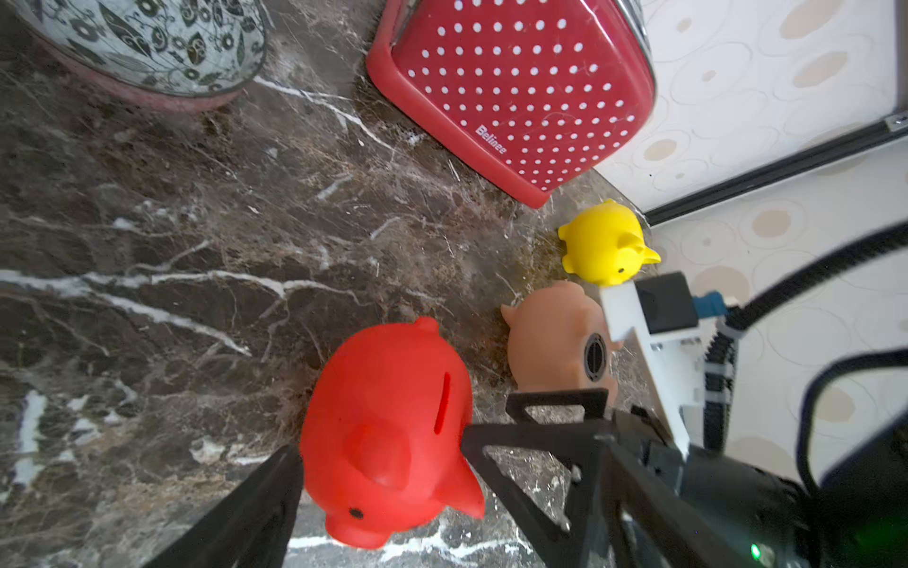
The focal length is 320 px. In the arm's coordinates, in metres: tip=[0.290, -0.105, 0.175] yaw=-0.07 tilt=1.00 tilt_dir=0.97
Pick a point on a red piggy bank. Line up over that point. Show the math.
Red piggy bank: at (389, 415)
Spot straight below the gripper: (348, 441)
Gap right in the picture ≈ 0.018 m
Gap up in the picture ≈ 0.010 m
Picture right, in the arm's axes = (cos(yaw), sin(yaw)) = (cos(-0.07), sin(-0.07)) = (0.998, -0.070)
Picture up, in the arm's axes = (-sin(yaw), cos(yaw)) = (0.070, 0.998)
Move = gap right × picture right + gap up × picture up = 0.018 × (0.998, -0.070) + 0.010 × (0.070, 0.998) = (0.019, 0.009) m
Goal = tip + move = (0.290, -0.105) + (0.019, 0.009) = (0.309, -0.096) m
Distance to move = √(0.019² + 0.009²) = 0.021 m
Lined up before the move (within 0.02 m)? 0.021 ≥ 0.02, so no
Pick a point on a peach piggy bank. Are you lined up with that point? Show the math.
Peach piggy bank: at (559, 344)
Spot straight below the gripper: (348, 441)
Gap right in the picture ≈ 0.204 m
Gap up in the picture ≈ 0.065 m
Picture right, in the arm's axes = (cos(yaw), sin(yaw)) = (cos(-0.07), sin(-0.07)) = (0.998, -0.070)
Picture up, in the arm's axes = (-sin(yaw), cos(yaw)) = (0.070, 0.998)
Move = gap right × picture right + gap up × picture up = 0.204 × (0.998, -0.070) + 0.065 × (0.070, 0.998) = (0.208, 0.051) m
Goal = tip + move = (0.290, -0.105) + (0.208, 0.051) = (0.498, -0.054) m
Distance to move = √(0.208² + 0.051²) = 0.214 m
Lined up (within 0.02 m)? 0.214 ≥ 0.02, so no
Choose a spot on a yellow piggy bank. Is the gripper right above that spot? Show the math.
Yellow piggy bank: at (606, 255)
Spot straight below the gripper: (348, 441)
Gap right in the picture ≈ 0.351 m
Gap up in the picture ≈ 0.195 m
Picture right, in the arm's axes = (cos(yaw), sin(yaw)) = (cos(-0.07), sin(-0.07)) = (0.998, -0.070)
Picture up, in the arm's axes = (-sin(yaw), cos(yaw)) = (0.070, 0.998)
Move = gap right × picture right + gap up × picture up = 0.351 × (0.998, -0.070) + 0.195 × (0.070, 0.998) = (0.364, 0.170) m
Goal = tip + move = (0.290, -0.105) + (0.364, 0.170) = (0.654, 0.065) m
Distance to move = √(0.364² + 0.170²) = 0.402 m
Lined up (within 0.02 m)? 0.402 ≥ 0.02, so no
